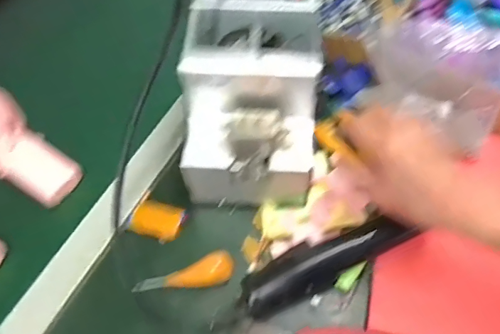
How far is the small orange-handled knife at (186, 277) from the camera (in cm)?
43.4
